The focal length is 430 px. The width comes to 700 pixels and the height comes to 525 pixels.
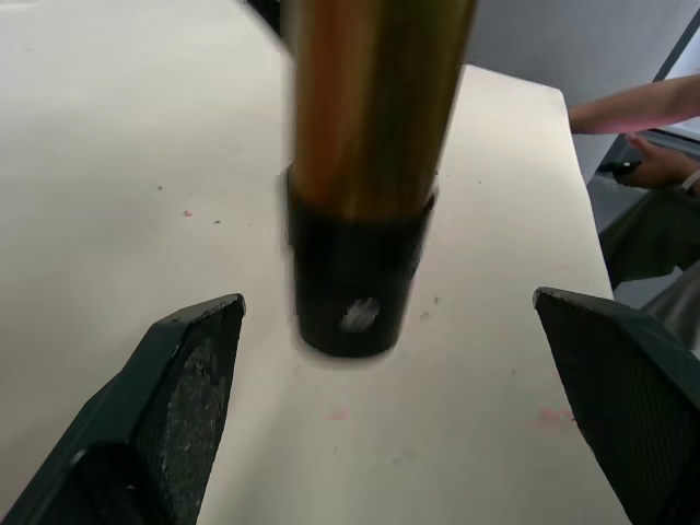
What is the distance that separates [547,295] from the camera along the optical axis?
99 mm

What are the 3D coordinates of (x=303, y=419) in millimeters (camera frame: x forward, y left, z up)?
(147, 17, -54)

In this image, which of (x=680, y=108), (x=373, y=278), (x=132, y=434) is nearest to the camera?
(x=132, y=434)

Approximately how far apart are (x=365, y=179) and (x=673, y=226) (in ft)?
3.42

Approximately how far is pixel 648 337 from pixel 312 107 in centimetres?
6.4

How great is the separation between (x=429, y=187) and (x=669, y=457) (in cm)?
5.4

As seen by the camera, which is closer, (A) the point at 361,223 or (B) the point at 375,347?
(A) the point at 361,223

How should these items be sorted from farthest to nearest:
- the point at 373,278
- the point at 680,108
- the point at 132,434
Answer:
the point at 680,108
the point at 373,278
the point at 132,434

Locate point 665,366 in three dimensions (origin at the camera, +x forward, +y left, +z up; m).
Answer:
(0.063, -0.047, -0.016)

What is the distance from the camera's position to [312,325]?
0.298ft

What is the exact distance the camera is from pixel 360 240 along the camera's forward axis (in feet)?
0.24

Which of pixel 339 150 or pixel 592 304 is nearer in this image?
pixel 339 150

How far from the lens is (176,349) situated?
0.07 m

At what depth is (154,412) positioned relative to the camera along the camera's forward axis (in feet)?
0.19

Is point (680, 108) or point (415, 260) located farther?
point (680, 108)

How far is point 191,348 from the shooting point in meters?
0.07

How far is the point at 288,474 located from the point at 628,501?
0.298 ft

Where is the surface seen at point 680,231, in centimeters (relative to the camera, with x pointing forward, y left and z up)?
(86.4, -66.9, 6.3)

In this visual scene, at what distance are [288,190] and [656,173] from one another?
3.334 feet

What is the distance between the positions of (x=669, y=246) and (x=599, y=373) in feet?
3.32

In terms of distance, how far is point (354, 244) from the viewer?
0.07 metres

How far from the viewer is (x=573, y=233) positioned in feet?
0.95

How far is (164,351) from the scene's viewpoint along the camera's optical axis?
2.64 inches
